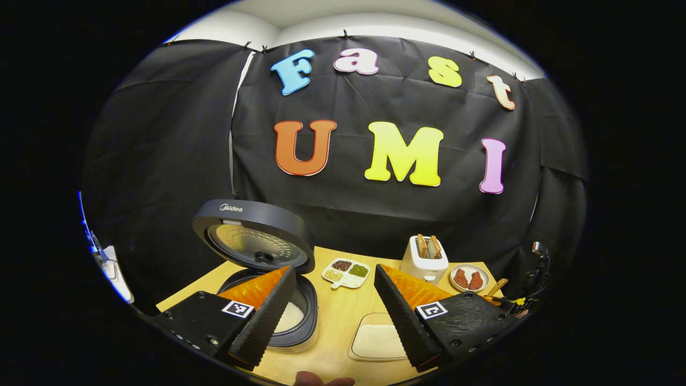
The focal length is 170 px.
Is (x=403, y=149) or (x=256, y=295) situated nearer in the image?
(x=256, y=295)

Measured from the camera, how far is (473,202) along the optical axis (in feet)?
1.986

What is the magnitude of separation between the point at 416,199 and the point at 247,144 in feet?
2.862

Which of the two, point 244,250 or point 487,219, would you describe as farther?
point 487,219

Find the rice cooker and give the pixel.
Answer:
(299, 327)

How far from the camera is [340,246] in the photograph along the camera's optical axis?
2.540 ft

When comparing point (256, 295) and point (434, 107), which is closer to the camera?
point (256, 295)

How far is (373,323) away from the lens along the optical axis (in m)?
0.323

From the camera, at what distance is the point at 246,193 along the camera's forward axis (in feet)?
2.761

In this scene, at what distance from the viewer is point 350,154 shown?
70.8 cm

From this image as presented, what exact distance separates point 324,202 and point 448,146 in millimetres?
617

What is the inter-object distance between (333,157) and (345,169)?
8.1 cm

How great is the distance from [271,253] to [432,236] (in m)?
0.498

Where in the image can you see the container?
(377, 340)

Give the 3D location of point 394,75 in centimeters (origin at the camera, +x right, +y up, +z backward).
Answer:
(24.1, 62.0, -56.8)

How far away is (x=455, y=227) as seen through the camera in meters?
0.652

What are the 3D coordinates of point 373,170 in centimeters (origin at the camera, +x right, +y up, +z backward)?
(13.4, 11.8, -70.2)

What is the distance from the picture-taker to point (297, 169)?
766mm

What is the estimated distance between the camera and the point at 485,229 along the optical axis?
595mm
